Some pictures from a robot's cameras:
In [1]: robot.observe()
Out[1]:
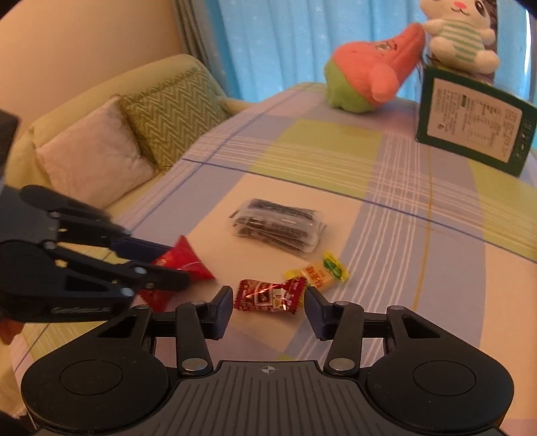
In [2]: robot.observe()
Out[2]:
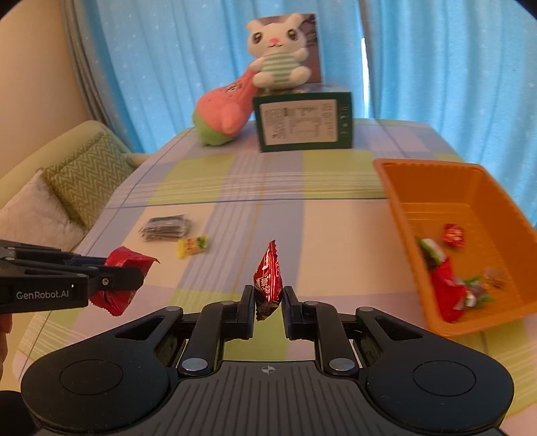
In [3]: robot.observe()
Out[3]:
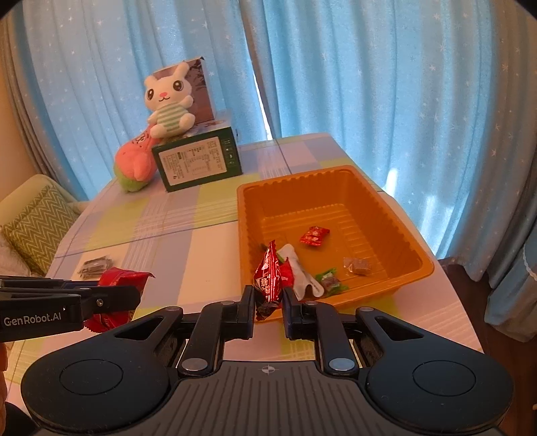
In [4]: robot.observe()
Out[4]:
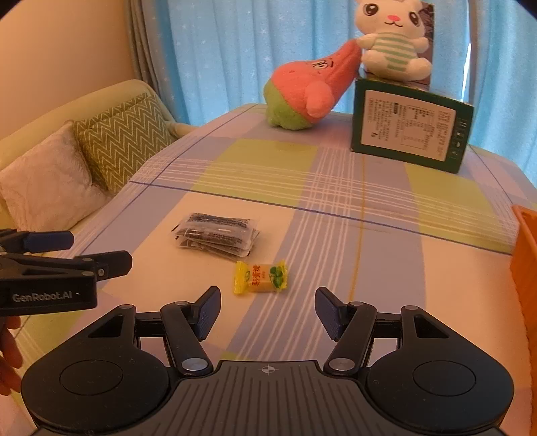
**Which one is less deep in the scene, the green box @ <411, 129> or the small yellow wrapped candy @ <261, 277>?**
small yellow wrapped candy

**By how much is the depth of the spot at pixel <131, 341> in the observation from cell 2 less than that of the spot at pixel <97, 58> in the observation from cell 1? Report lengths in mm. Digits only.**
748

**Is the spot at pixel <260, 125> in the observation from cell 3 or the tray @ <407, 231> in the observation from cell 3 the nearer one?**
tray @ <407, 231> in the observation from cell 3

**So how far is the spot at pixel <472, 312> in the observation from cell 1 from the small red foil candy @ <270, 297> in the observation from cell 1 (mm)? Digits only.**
171

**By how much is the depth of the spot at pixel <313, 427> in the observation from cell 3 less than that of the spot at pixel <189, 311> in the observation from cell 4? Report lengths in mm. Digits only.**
58

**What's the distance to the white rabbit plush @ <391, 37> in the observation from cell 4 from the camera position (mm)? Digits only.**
265

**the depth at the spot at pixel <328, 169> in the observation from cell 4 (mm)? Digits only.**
342

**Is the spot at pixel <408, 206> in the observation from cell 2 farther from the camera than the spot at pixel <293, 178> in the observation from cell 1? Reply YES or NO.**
YES

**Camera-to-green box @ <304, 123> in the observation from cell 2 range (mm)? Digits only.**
474

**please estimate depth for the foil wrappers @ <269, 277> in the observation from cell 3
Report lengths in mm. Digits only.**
125

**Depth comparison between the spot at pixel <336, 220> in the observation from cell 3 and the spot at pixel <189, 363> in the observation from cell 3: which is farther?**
spot at pixel <336, 220> in the observation from cell 3

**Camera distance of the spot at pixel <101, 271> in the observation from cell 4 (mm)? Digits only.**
135

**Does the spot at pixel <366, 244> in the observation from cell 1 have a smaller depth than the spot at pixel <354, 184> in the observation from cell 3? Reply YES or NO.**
YES

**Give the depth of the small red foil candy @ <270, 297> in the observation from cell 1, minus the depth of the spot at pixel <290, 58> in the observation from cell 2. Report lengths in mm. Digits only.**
-241

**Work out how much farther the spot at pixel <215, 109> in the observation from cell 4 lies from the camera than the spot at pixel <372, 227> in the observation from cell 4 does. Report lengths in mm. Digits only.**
812

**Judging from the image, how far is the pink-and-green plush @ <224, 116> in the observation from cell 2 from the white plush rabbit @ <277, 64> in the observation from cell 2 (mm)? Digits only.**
171

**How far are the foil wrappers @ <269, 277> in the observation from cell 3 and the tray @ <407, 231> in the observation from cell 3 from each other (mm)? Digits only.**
239

